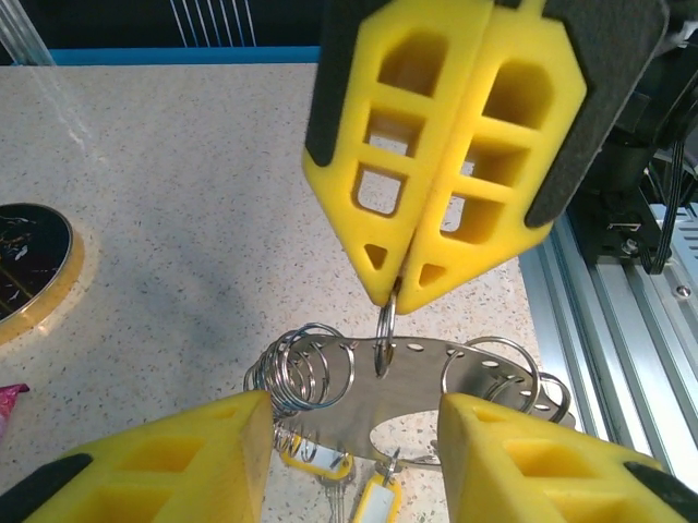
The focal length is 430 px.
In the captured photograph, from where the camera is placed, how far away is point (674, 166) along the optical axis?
34.3cm

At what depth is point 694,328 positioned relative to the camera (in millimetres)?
317

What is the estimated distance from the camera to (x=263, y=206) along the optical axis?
16.53 inches

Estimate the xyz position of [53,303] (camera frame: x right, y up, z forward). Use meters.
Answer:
(-0.247, -0.036, 0.352)

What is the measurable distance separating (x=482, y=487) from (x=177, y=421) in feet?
0.174

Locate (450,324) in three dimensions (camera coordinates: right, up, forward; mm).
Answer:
(79, -49, 328)

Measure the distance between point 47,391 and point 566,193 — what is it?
1.200 ft

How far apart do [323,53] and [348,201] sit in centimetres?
2.7

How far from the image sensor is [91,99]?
0.559m

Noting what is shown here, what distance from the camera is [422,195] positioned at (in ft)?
0.266

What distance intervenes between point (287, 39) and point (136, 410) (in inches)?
22.00

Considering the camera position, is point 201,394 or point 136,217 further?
point 136,217

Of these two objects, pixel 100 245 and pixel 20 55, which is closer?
pixel 100 245

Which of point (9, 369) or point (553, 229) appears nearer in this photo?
point (9, 369)

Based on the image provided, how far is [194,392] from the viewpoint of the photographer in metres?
0.304

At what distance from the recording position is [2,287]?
13.58 inches

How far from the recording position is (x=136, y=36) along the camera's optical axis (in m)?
0.653
